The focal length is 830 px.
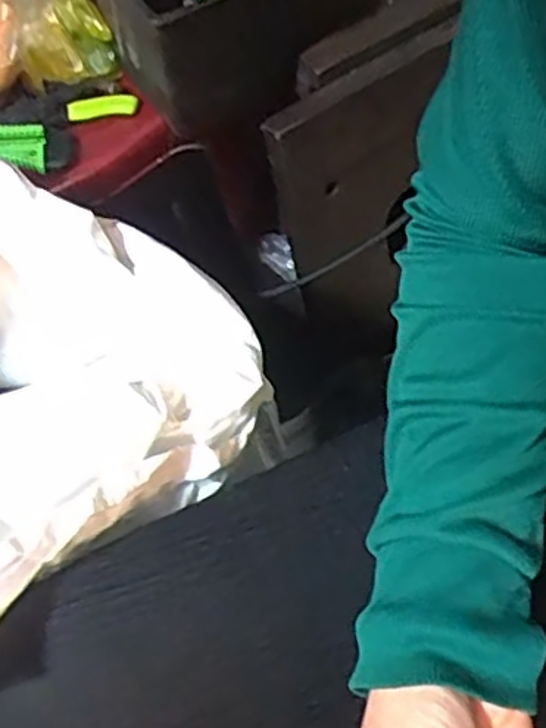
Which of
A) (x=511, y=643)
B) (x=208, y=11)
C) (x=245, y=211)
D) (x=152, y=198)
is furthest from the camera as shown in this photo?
(x=245, y=211)

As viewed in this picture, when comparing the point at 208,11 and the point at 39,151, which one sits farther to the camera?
the point at 39,151

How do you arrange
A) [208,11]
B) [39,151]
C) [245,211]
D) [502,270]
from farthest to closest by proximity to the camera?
[245,211] → [39,151] → [208,11] → [502,270]

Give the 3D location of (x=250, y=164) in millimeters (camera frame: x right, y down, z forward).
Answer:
(-19, -185, 782)

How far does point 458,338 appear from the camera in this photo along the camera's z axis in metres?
0.372

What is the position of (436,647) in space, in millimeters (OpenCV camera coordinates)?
(66, 113, 328)

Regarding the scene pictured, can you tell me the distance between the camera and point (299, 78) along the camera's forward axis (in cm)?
68.2

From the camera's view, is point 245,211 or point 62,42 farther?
point 245,211

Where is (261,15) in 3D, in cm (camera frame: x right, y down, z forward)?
(-0.8, -25.8, 62.7)

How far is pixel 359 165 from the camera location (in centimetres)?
71.0

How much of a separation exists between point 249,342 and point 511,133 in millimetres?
225

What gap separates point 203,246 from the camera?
33.05 inches

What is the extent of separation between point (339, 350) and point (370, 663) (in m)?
0.515

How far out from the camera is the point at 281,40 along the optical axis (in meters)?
0.665

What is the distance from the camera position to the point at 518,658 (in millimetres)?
332

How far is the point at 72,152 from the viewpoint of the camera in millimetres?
669

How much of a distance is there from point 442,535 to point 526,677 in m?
0.066

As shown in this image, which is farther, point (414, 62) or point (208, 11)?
point (414, 62)

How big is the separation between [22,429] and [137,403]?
0.059 m

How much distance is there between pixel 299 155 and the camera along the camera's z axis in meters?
0.672

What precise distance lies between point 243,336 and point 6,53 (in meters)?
0.337

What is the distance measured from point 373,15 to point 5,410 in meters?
0.475

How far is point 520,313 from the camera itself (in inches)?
14.70
